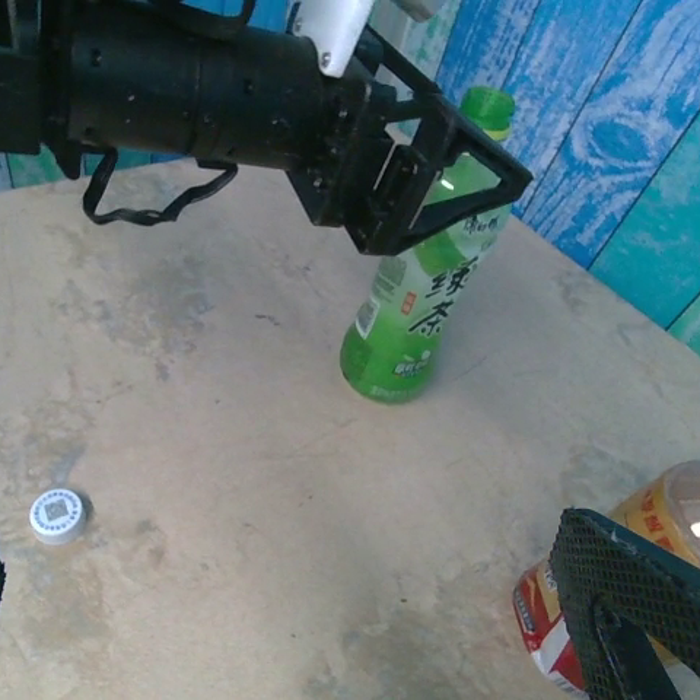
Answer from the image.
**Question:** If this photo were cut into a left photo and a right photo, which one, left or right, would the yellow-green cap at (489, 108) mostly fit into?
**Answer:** right

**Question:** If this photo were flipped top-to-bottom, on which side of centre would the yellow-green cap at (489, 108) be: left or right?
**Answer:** right

